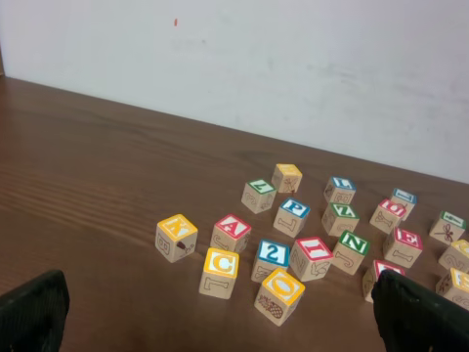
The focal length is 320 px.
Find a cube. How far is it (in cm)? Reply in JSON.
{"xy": [281, 288], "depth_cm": 27.1}
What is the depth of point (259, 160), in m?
0.526
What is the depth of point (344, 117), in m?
0.578
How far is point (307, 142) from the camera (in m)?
0.614
